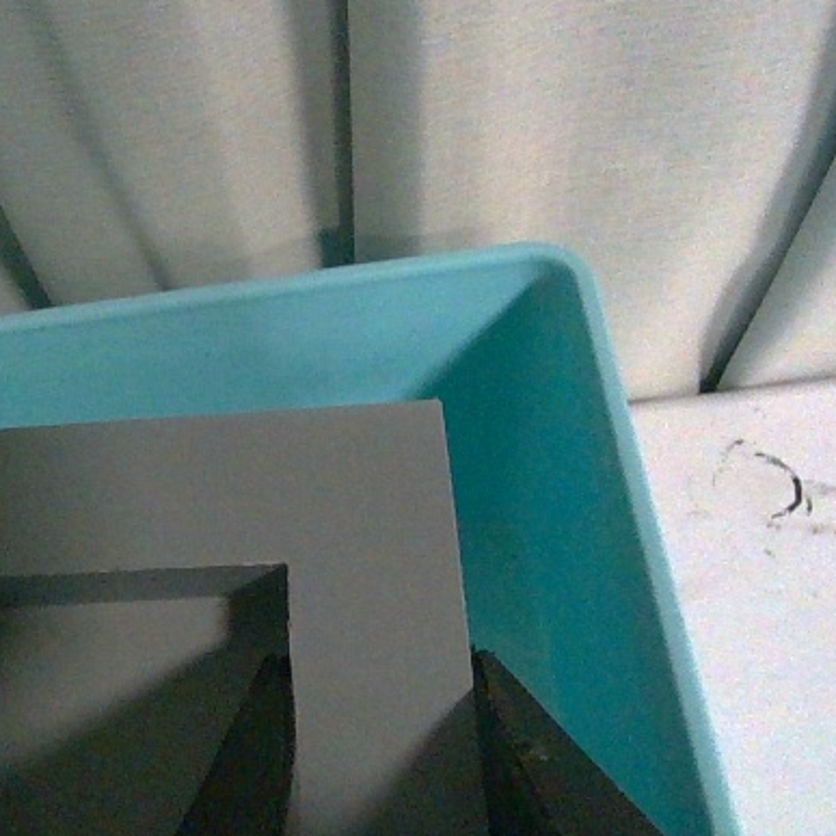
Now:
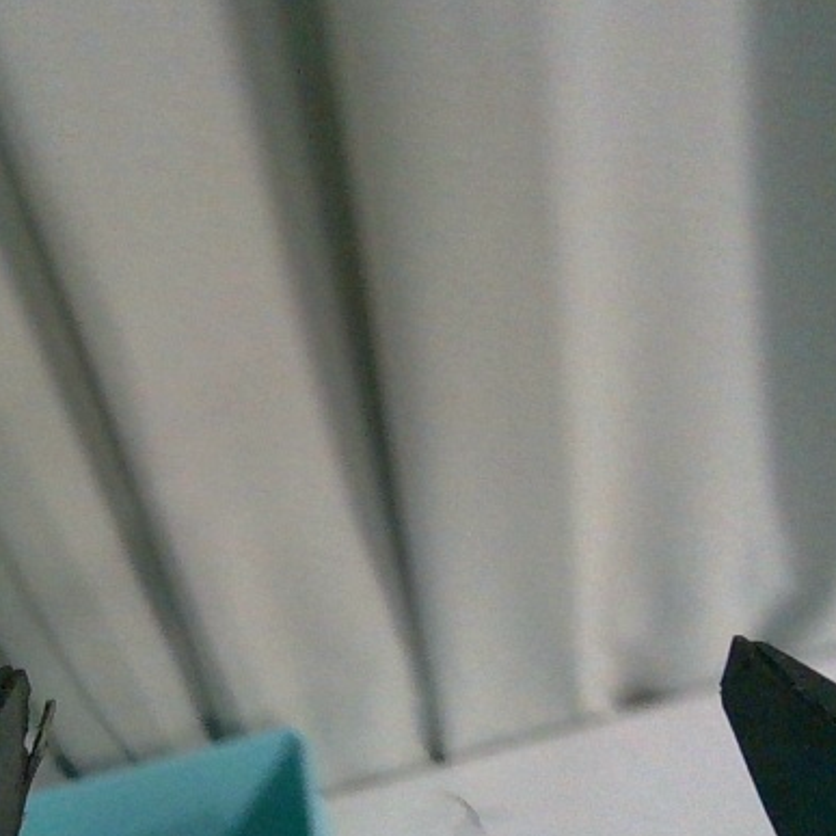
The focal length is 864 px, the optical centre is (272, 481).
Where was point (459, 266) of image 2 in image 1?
out of view
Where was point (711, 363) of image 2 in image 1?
out of view
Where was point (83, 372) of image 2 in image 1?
out of view
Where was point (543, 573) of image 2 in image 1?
out of view
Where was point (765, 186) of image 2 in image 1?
out of view
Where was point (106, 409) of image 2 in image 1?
out of view
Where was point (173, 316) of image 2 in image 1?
out of view
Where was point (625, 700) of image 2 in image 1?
out of view
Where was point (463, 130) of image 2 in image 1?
out of view
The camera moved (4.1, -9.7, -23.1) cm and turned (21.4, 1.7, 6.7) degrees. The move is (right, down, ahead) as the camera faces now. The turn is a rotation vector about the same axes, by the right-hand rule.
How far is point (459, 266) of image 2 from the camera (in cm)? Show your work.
Match in image 1: out of view, so can't triangulate
Depth ≈ 30.3 cm
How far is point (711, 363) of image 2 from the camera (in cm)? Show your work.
Match in image 1: out of view, so can't triangulate
Depth ≈ 37.6 cm
